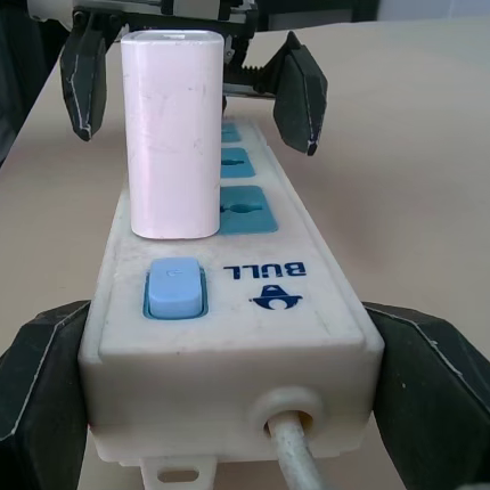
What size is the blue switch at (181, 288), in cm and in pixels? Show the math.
Actual size ≈ 1.2 cm
Endpoints: (145, 288), (205, 288)
Size in pixels = 205 - 145 = 60 px
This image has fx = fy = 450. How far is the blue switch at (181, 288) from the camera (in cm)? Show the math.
Depth = focal length * actual size / size in pixels = 450 * 1.2 / 60 = 9.0 cm
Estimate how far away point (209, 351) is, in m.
0.079
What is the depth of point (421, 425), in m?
0.070
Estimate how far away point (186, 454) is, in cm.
9.1
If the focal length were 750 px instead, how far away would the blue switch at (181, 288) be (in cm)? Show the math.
Depth = focal length * actual size / size in pixels = 750 * 1.2 / 60 = 15.0 cm
